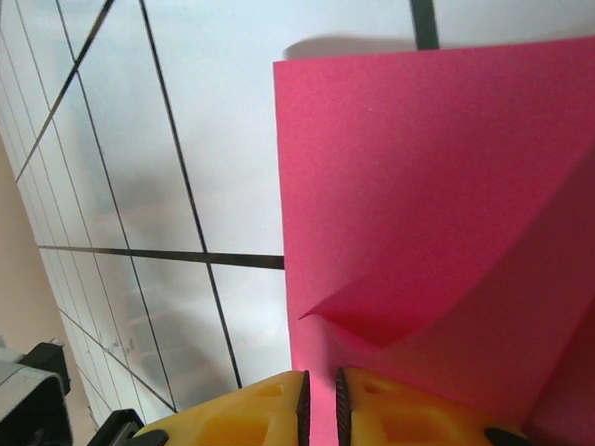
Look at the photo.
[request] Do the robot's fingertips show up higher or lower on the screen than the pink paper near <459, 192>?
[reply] The robot's fingertips are lower in the picture.
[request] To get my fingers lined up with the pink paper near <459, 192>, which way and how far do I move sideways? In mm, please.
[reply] Best guess: 20 mm to the right.
